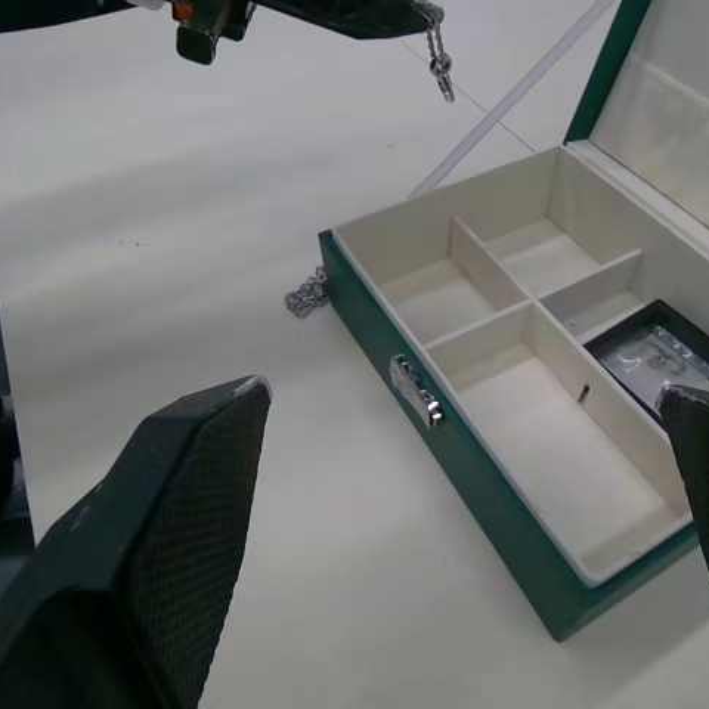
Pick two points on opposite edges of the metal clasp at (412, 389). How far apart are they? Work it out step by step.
True span ≈ 3.6 cm
Edges: (391, 361), (438, 423)
Apparent span = sqrt((438 - 391)^2 + (423 - 361)^2) = 78 px
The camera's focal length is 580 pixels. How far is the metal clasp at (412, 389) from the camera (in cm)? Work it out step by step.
Distance from the camera = focal length * true span / apparent span = 580 * 3.6 / 78 = 26.8 cm
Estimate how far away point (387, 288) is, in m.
0.349
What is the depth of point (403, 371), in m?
0.256
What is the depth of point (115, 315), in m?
0.350
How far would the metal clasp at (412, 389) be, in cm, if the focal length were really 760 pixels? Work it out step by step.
Distance from the camera = focal length * true span / apparent span = 760 * 3.6 / 78 = 35.1 cm
